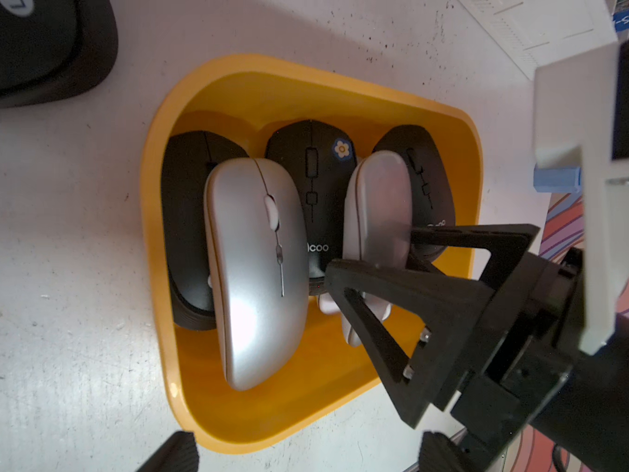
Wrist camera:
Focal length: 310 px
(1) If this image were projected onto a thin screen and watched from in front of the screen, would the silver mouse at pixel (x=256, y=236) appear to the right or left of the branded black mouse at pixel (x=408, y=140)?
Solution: left
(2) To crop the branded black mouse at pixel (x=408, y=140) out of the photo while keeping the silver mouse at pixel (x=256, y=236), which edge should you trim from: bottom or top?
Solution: top
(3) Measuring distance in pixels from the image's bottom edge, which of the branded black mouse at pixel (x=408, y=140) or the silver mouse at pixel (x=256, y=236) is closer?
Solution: the silver mouse
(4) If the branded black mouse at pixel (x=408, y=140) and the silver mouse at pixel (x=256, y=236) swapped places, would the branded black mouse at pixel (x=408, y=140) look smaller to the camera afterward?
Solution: no
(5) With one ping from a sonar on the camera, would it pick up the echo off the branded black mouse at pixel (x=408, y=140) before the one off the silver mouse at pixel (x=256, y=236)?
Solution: no
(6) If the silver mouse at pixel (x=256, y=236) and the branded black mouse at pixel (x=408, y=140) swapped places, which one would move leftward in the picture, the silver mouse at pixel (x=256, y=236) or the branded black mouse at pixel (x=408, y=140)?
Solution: the branded black mouse
